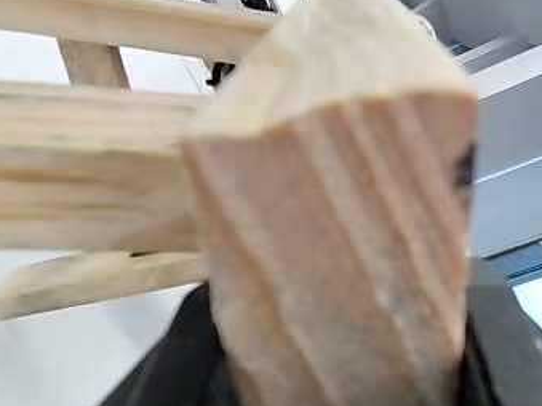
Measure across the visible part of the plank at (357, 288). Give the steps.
True span ≈ 3.2 cm
Opposite edges: (211, 280), (463, 295)
Apparent span = √((463 − 211)² + (295 − 280)²) = 252 px
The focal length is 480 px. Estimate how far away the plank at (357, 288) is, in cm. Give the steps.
Distance = focal length × true span ÷ apparent span = 480 × 3.2 ÷ 252 = 6.1 cm
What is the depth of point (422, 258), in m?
0.059
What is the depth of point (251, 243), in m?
0.057
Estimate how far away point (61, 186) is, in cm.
6.9
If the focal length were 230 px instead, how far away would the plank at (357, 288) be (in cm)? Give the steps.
Distance = focal length × true span ÷ apparent span = 230 × 3.2 ÷ 252 = 2.9 cm
